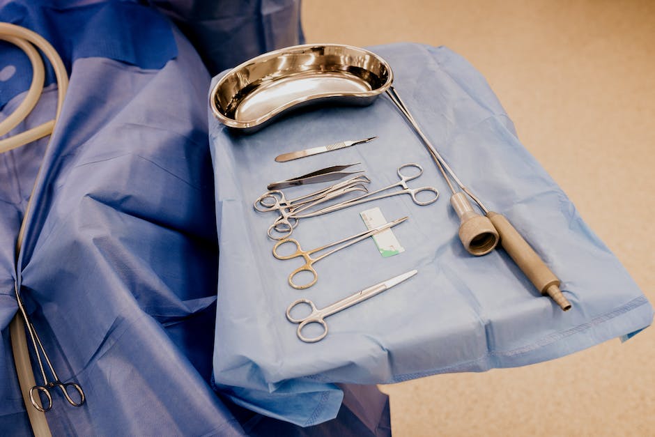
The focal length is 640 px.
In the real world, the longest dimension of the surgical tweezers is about 13 centimeters.
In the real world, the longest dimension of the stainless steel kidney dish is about 27 centimeters.
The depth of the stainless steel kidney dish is 97 centimeters.
